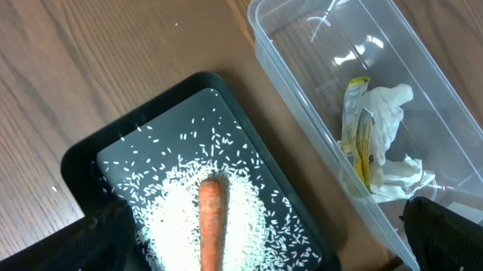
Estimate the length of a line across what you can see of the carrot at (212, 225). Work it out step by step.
Real size ≈ 2.4 cm
Opposite edges: (200, 225), (222, 225)
Size in the image = 222 - 200 = 22 px
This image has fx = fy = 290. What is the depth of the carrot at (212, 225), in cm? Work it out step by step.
Distance = focal length × real size / size in the image = 290 × 2.4 / 22 = 31.6 cm
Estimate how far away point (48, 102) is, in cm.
32.8
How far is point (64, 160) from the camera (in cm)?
28.8
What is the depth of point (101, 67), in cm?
34.0
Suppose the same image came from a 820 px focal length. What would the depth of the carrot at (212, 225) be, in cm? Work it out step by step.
Distance = focal length × real size / size in the image = 820 × 2.4 / 22 = 89.5 cm
